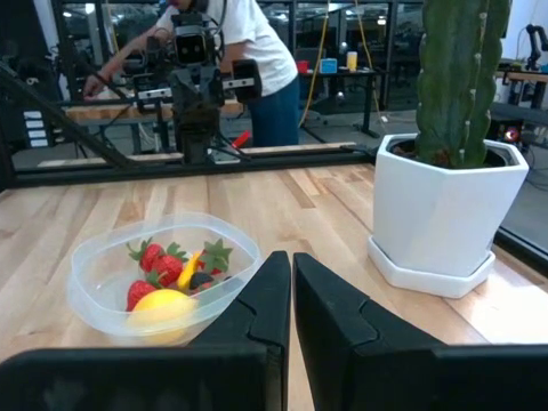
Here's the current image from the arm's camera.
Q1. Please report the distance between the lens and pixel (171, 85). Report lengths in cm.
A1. 53.3 centimeters

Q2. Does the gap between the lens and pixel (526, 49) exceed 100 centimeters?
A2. yes

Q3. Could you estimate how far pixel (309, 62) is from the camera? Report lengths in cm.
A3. 387.9 centimeters

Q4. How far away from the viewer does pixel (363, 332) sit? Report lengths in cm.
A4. 6.3 centimeters

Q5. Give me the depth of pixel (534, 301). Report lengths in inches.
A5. 14.6 inches

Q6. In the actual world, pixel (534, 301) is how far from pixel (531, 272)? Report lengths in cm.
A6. 5.9 centimeters

